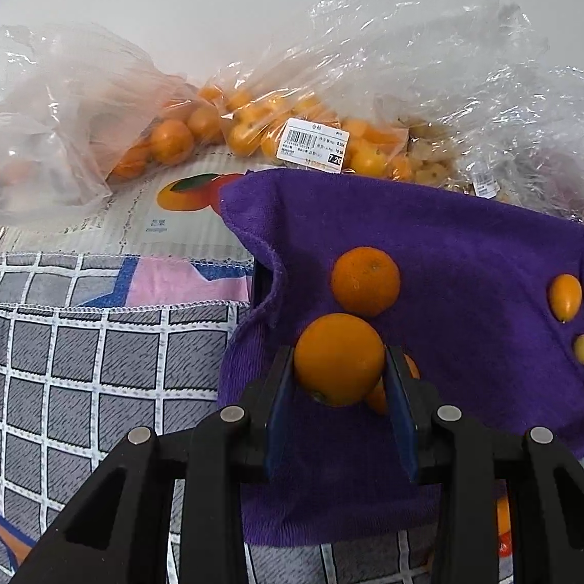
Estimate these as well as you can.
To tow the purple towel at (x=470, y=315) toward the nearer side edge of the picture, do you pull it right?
Yes.
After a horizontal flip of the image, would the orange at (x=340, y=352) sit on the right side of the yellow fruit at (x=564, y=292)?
Yes.
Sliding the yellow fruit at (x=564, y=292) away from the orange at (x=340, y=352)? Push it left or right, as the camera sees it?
Right.
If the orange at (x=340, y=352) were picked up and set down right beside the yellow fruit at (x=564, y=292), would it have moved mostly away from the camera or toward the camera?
Away from the camera.
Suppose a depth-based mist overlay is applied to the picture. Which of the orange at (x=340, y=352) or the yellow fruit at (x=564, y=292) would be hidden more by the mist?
The yellow fruit.
